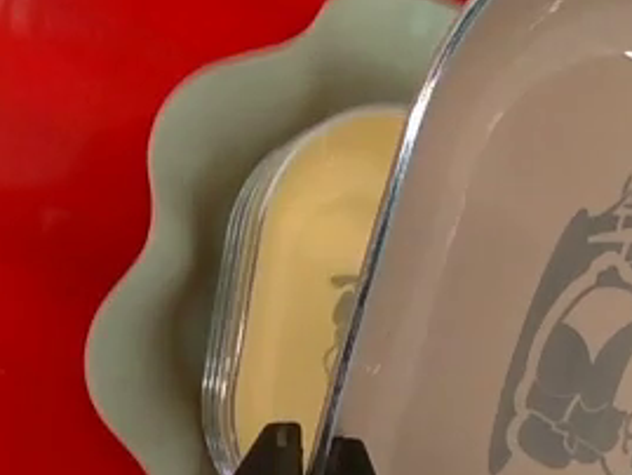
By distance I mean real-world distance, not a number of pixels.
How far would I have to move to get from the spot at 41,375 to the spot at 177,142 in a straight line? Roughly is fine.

4 inches

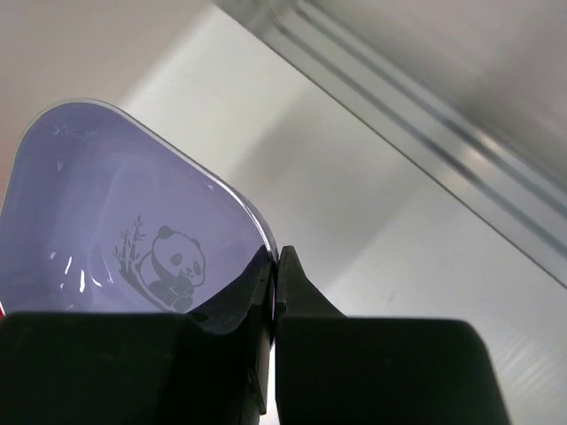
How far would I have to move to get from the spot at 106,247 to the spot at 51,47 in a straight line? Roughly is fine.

10 inches

